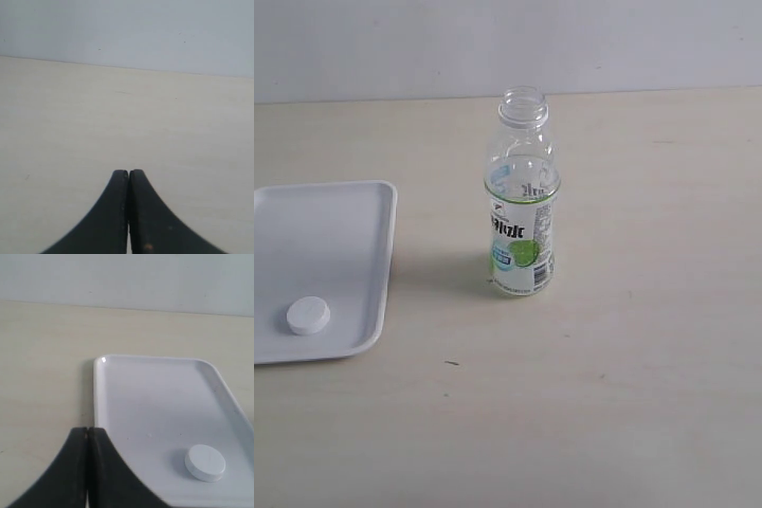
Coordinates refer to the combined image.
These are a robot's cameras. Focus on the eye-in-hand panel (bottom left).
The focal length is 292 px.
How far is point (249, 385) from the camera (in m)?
0.463
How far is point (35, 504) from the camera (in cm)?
6.5
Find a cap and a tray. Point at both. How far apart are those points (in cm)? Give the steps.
Cap: at (205, 462), depth ~ 31.4 cm
Tray: at (160, 403), depth ~ 41.3 cm
Difference in the image plane ~ 5.6 cm
Depth difference = 41.3 - 31.4 = 9.9 cm
Straight-line distance = sqrt(difference in the image plane**2 + depth difference**2) = sqrt(5.6**2 + 9.9**2) = 11.4 cm
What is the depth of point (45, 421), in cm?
37.5
